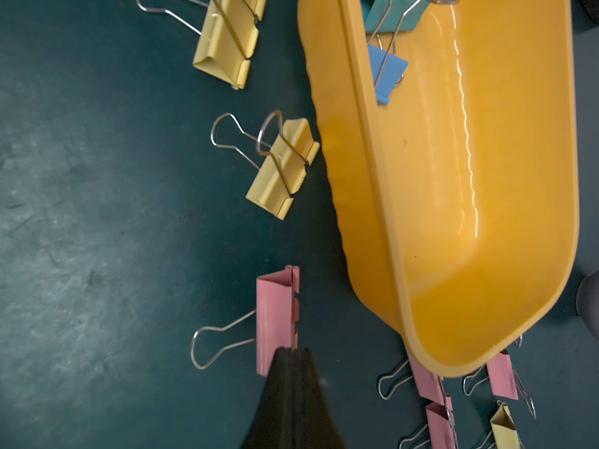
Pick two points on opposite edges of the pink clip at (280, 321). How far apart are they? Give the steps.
True size ≈ 1.7 cm
Opposite edges: (256, 321), (296, 321)
Apparent size = 296 − 256 = 40 px
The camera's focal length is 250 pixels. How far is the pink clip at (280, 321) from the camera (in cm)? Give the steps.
Distance from the camera = focal length × true size ÷ apparent size = 250 × 1.7 ÷ 40 = 10.6 cm
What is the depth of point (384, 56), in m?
0.16
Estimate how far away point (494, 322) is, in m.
0.17
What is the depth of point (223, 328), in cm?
15.4
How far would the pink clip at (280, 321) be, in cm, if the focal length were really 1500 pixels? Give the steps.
Distance from the camera = focal length × true size ÷ apparent size = 1500 × 1.7 ÷ 40 = 63.8 cm
